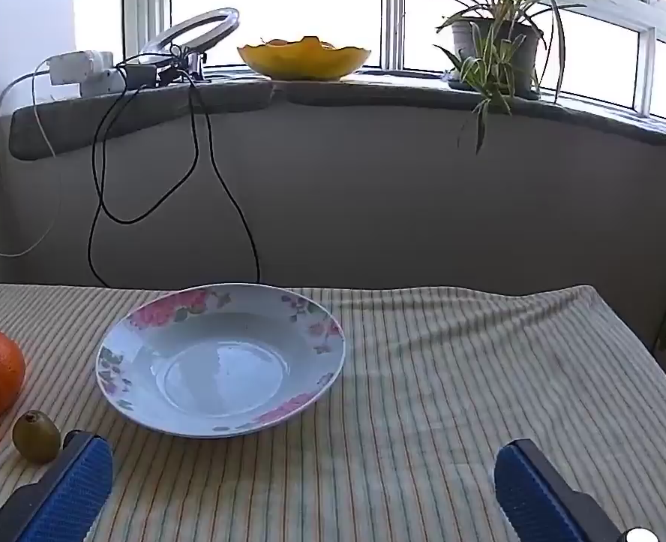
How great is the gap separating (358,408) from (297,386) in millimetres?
45

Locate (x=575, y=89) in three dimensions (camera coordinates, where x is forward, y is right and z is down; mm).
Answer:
(1314, 818, -618)

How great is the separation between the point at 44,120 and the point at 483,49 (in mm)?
610

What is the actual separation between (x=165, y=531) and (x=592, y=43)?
66.41 inches

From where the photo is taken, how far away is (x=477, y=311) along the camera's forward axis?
0.42m

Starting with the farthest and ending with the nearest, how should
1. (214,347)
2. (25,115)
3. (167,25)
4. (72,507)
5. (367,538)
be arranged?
(167,25) > (25,115) > (214,347) > (367,538) > (72,507)

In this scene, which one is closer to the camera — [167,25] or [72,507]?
[72,507]

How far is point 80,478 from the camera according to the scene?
3.18 inches

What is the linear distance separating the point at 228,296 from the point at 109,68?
1.509 feet

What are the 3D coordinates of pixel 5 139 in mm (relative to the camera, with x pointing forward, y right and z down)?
(575, -509, -222)

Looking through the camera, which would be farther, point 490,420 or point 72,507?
point 490,420

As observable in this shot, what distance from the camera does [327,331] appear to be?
341 millimetres

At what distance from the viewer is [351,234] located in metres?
0.65

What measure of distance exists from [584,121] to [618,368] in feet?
1.34

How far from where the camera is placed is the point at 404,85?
1.902 feet

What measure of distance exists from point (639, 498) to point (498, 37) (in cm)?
51.4

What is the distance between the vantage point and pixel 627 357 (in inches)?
13.54

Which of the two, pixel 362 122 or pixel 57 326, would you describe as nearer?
pixel 57 326

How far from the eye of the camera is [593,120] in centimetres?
58.0

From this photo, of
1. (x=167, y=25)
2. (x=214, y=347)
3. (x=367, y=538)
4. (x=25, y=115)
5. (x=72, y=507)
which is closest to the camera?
(x=72, y=507)

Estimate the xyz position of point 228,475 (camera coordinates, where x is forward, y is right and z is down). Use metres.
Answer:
(0.247, -0.060, 0.119)

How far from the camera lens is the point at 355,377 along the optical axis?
0.34 m

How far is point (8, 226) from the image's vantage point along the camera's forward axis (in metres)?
0.63
